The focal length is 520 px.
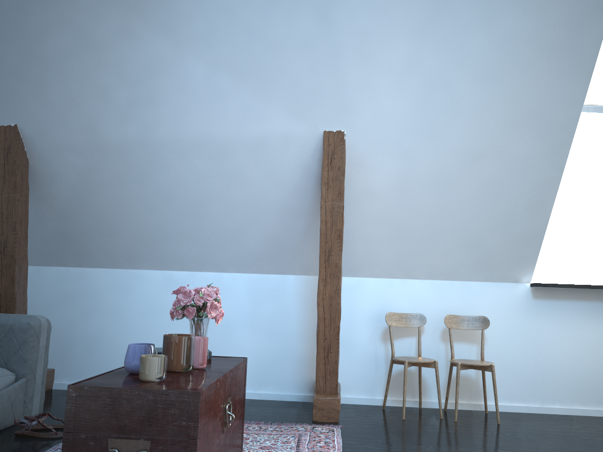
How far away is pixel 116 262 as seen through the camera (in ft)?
13.6

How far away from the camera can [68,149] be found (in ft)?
11.9

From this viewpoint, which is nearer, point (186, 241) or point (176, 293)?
point (176, 293)

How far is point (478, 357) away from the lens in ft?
12.9

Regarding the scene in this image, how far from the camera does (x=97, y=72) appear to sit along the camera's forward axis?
10.8ft

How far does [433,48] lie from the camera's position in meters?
3.09

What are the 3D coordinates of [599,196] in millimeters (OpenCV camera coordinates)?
(10596, -1056, 18552)

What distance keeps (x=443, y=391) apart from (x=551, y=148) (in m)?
1.90

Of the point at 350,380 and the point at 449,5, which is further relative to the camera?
the point at 350,380

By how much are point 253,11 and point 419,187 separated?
5.15 feet

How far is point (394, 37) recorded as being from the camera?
3.07 m

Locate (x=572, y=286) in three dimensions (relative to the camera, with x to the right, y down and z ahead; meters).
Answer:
(1.99, 0.44, 3.84)

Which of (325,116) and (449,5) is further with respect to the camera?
(325,116)

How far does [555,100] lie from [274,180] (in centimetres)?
186

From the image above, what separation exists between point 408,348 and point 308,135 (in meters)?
1.78

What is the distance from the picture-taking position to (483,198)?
360cm

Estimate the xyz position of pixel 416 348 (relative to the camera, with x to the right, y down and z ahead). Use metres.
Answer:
(0.87, 0.93, 3.96)

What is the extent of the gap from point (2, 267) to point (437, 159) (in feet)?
9.96

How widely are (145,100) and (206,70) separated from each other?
473 millimetres

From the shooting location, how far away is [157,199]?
12.4 ft

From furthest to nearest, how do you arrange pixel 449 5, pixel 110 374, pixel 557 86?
pixel 557 86
pixel 449 5
pixel 110 374

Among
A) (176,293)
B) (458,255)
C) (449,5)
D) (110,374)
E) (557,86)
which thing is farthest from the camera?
(458,255)

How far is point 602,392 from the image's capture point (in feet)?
12.6
